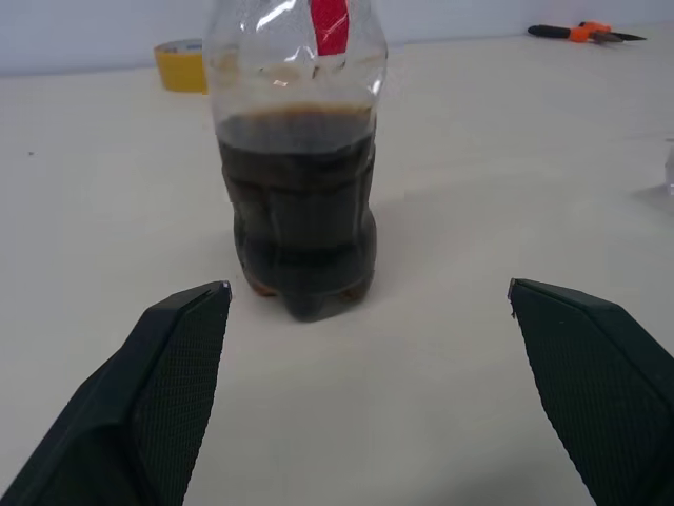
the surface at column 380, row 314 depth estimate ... 17.3 centimeters
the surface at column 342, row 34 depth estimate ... 12.2 centimeters
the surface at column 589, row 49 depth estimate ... 58.5 centimeters
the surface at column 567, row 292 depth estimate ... 8.7 centimeters
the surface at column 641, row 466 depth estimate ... 6.1 centimeters
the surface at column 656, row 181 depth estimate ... 26.1 centimeters
